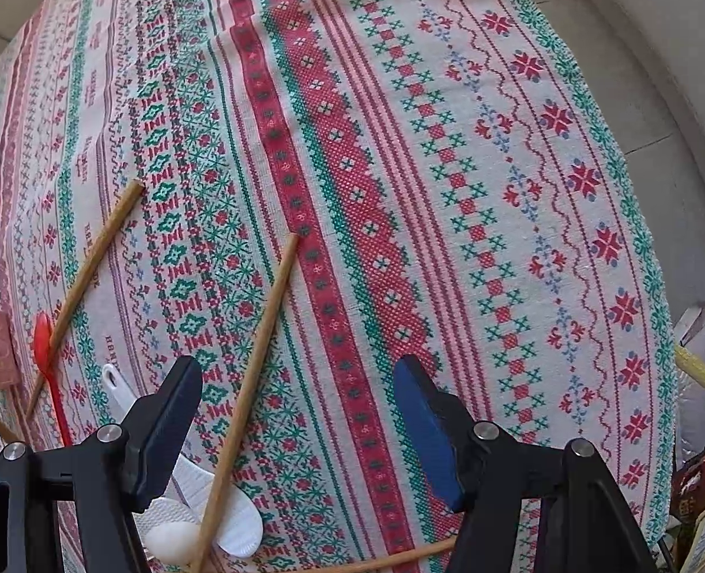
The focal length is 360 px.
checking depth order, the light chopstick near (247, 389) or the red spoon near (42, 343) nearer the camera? The light chopstick.
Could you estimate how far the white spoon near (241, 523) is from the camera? 152 millimetres.
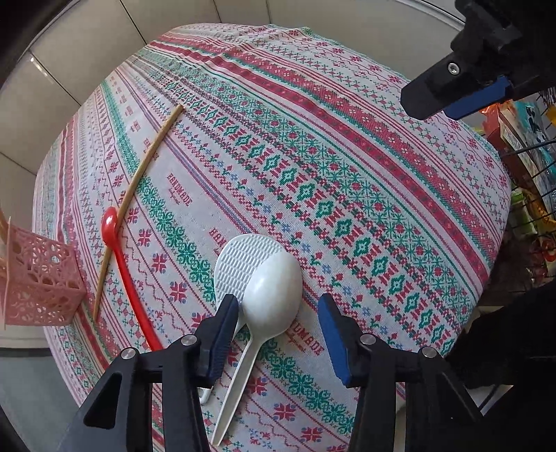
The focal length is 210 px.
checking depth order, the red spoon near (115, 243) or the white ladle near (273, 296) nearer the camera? The white ladle.
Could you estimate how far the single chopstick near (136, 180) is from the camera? 165 millimetres.
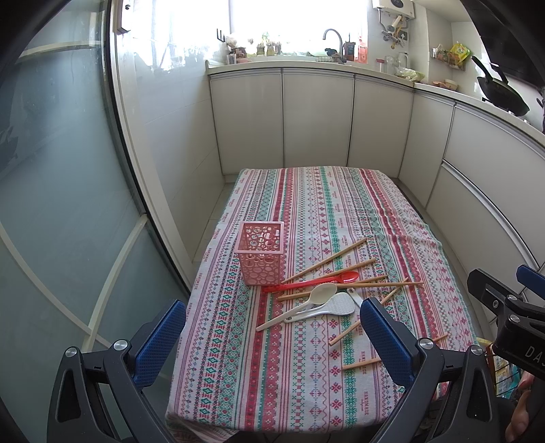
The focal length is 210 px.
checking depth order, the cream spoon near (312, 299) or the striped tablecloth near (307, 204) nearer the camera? The cream spoon.
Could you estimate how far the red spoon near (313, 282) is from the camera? 395 millimetres.
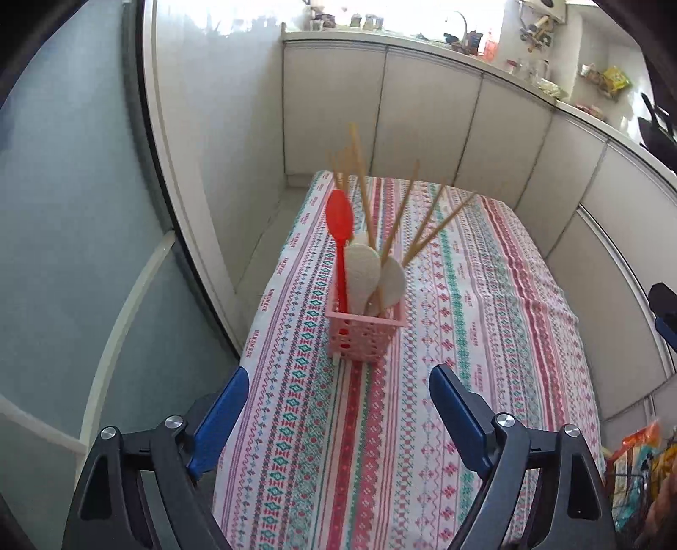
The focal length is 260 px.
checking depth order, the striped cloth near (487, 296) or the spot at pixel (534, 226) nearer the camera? The striped cloth near (487, 296).
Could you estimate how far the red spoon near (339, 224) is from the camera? 221 millimetres.
